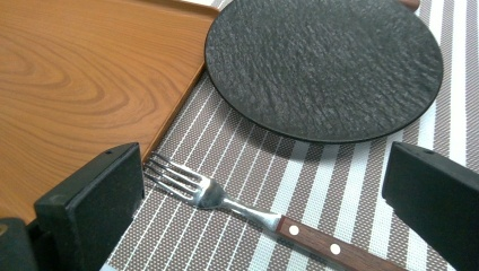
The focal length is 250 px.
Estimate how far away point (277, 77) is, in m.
0.22
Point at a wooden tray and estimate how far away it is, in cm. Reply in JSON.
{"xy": [102, 59], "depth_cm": 25.5}
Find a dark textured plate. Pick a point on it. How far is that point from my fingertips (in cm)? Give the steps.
Where the fingertips would meet: pixel (258, 154), depth ~ 11.2 cm
Dark textured plate: pixel (324, 66), depth ~ 22.5 cm
Forward = object depth - fingertip depth = 22.5 - 11.2 = 11.3 cm
Right of the fingertips ~ 7.0 cm
Down from the fingertips ~ -7.3 cm
Straight-line distance = sqrt(forward**2 + right**2 + down**2) = sqrt(11.3**2 + 7.0**2 + (-7.3)**2) = 15.2 cm
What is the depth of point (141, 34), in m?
0.27
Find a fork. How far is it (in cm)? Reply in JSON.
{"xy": [190, 186], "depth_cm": 18.7}
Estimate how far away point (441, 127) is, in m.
0.20
